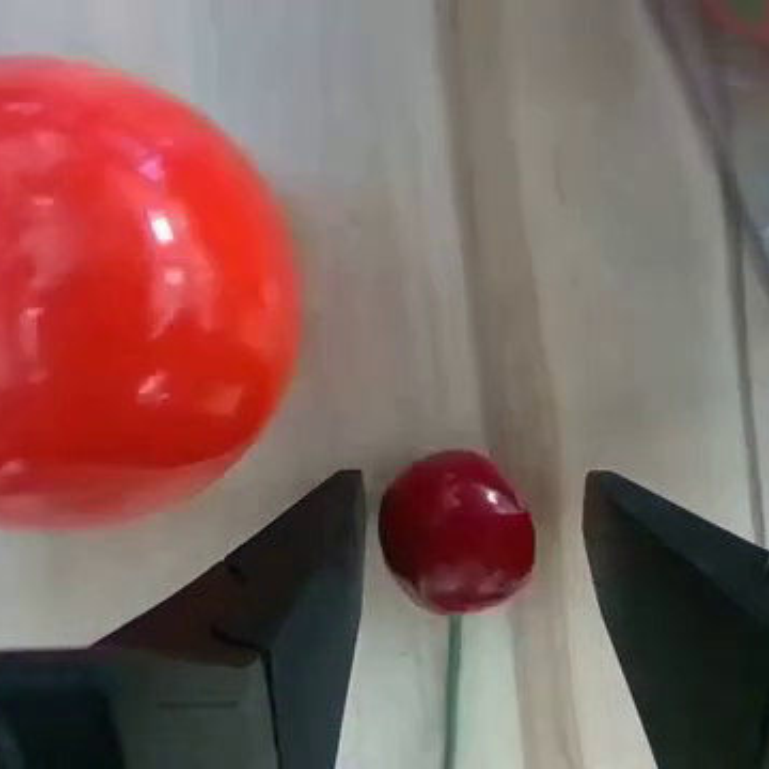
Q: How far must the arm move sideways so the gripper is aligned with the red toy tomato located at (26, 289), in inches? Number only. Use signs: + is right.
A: -1.9
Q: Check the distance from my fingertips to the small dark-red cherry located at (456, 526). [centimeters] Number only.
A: 1.2
